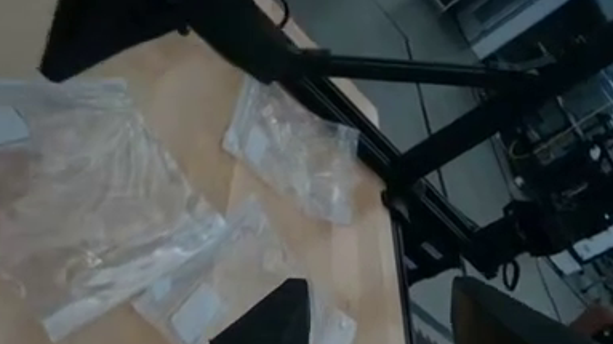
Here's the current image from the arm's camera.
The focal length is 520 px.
Is the gap between the camera and the point at <149, 128> smaller than 0.6 meters? (yes/no) yes
How much more remote from the camera is the point at <32, 100> than the point at <66, 256>? roughly 0.043 meters
Between the point at <92, 181> and the point at <535, 20>, which is nearer the lens? the point at <92, 181>
Along the viewing direction, how far away is the point at <428, 309>? roughly 2.343 meters
